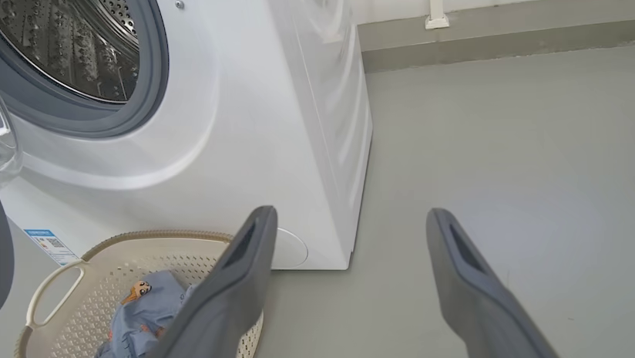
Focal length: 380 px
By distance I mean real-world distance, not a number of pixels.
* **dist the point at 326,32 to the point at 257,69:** 6.6 in
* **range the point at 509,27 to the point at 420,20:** 10.4 in
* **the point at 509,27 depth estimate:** 38.7 in
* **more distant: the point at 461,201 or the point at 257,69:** the point at 461,201
